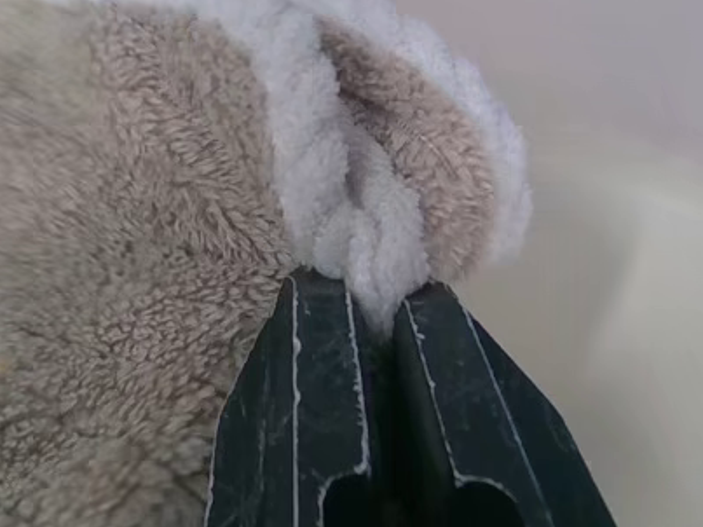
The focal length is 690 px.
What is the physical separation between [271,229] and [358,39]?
30mm

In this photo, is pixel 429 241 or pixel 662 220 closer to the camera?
pixel 429 241

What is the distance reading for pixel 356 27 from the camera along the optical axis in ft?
0.320

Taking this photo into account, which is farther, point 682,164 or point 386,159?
point 682,164

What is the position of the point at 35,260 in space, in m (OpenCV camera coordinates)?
(-0.045, 0.000, 0.096)

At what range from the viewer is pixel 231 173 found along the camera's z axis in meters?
0.097

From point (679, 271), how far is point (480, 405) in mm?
80

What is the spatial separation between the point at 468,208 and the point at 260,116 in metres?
0.032

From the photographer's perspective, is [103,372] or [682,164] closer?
[103,372]

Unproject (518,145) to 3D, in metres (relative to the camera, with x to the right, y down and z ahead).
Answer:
(0.025, -0.018, 0.103)

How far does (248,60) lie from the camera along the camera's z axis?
0.313 feet

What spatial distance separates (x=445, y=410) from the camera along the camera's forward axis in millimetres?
67

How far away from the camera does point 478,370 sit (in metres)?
0.071

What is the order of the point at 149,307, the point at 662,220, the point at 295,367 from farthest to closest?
the point at 662,220 > the point at 149,307 > the point at 295,367

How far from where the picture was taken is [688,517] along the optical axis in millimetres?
113

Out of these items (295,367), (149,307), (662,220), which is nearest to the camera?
(295,367)

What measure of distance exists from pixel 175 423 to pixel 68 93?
0.058 metres

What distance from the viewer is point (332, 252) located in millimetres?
84

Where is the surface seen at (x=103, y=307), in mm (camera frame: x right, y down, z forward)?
(-34, 6, 92)

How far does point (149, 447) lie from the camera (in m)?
0.080

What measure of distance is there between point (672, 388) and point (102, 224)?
9.7 cm

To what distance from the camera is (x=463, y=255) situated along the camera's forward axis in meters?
0.102
